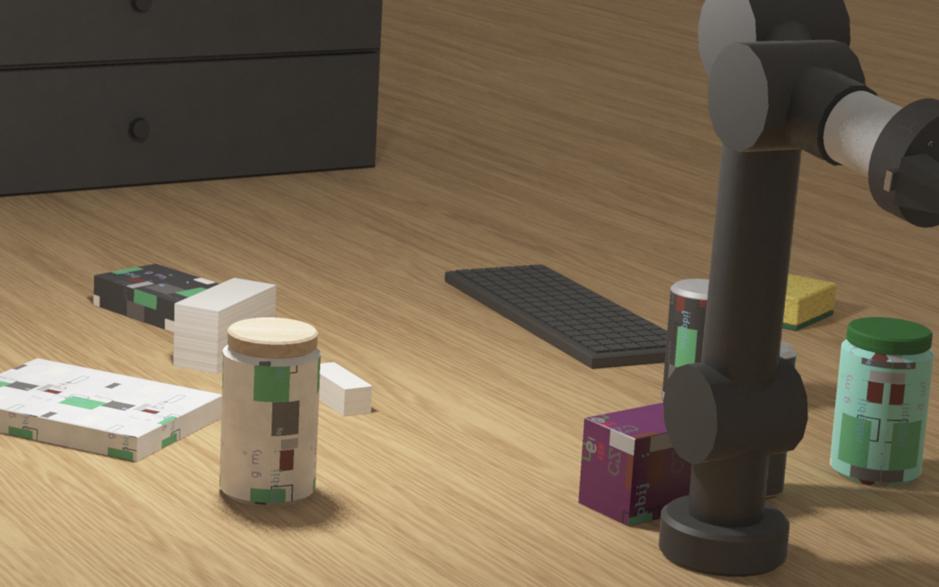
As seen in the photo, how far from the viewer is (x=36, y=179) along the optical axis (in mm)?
2975

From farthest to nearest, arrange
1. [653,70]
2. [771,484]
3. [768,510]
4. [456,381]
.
[653,70] > [456,381] > [771,484] > [768,510]

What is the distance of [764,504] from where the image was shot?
1.858m

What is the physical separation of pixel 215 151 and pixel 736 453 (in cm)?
144.3

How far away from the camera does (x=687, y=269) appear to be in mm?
2796

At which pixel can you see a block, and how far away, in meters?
(344, 390), 2.163 meters

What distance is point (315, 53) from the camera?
317.4 centimetres

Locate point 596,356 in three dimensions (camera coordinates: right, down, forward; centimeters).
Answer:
(13.1, 6.5, 236.3)

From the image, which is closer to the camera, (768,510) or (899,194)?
(899,194)

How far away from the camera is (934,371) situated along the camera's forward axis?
242.6 centimetres

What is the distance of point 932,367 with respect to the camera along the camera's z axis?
205.1 cm

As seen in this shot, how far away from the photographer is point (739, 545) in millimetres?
1819

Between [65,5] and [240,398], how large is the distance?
1.180m

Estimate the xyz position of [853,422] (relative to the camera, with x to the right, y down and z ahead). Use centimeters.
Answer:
(34.3, 11.5, 205.2)

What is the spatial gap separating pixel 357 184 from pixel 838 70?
1.547 m

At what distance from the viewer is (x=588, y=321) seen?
2.481 m

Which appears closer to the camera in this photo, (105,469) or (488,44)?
(105,469)

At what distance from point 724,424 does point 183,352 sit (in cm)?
69.3
